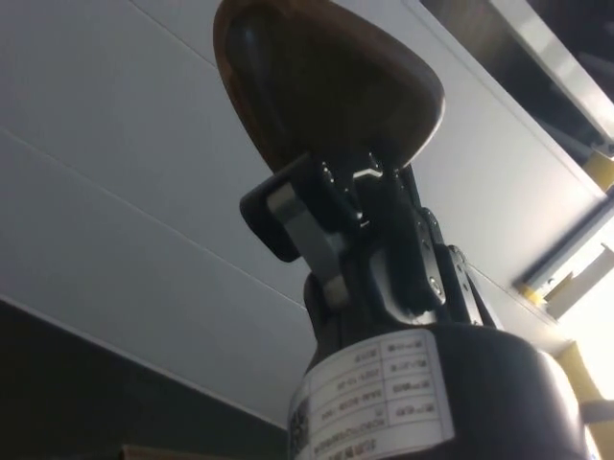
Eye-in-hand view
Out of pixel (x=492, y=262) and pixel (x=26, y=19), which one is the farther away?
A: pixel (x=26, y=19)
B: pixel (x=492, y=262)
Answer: B
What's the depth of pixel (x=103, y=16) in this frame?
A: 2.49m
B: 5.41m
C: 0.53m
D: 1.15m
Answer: D
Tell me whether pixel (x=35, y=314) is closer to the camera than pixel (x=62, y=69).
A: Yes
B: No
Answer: B
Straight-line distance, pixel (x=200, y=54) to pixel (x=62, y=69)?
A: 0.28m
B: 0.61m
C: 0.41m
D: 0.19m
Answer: A
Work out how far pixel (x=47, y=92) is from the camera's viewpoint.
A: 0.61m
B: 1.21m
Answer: B
